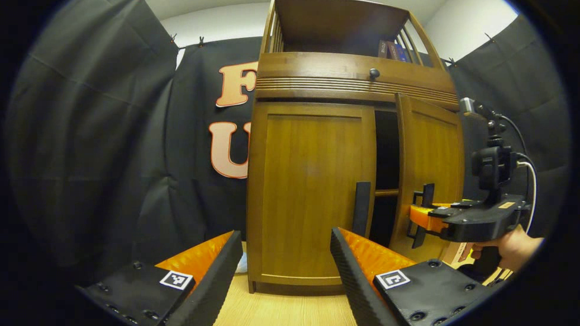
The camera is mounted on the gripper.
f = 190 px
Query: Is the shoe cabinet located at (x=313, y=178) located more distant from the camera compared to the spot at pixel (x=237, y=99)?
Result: No.
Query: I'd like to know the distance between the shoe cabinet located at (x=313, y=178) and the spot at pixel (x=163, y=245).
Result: 94.0 cm.
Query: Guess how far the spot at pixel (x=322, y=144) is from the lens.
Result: 40.4 cm.
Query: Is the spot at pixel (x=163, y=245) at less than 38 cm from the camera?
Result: No.
